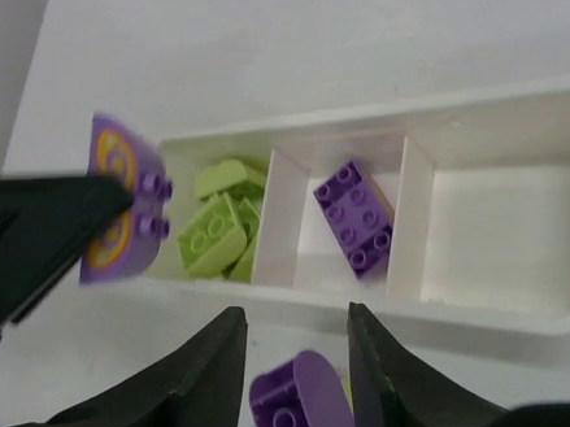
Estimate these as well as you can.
Question: Suppose a light puff of air blows the green brick at <212, 243> slightly toward the camera's right. Do the green brick at <212, 243> and the purple brick at <359, 219> end up further apart or closer together?
Answer: closer together

Question: To move the view from the purple brick at <359, 219> over to the green brick at <212, 243>, should the camera pan right or left?
Answer: left

